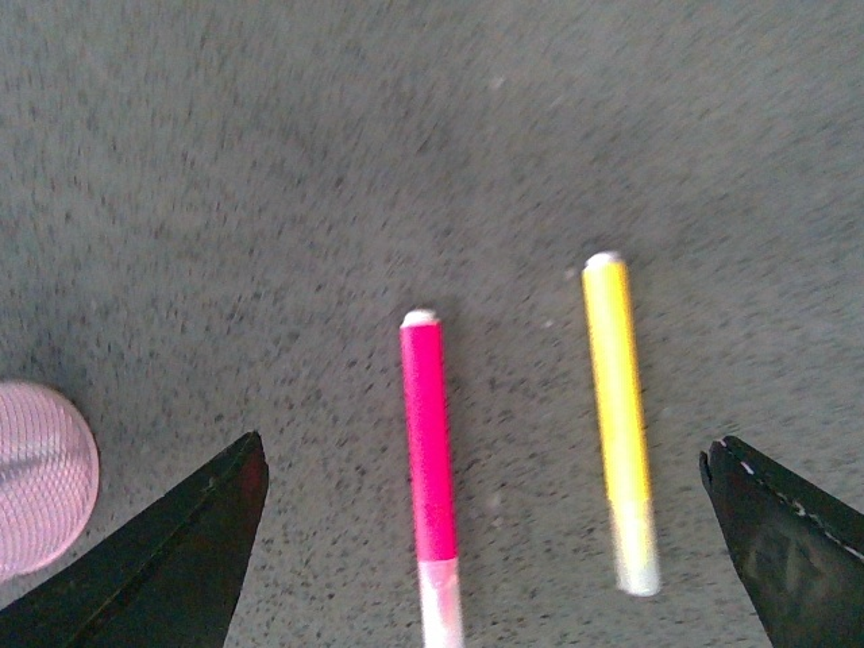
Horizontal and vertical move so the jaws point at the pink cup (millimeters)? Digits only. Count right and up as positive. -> -161, -81
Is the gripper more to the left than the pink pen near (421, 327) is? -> nope
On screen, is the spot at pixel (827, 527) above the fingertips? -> nope
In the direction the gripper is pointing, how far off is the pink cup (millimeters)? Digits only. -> 82
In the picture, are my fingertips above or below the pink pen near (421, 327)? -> below
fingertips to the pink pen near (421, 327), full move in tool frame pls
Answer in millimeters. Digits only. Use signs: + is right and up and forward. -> -12, -35, 108
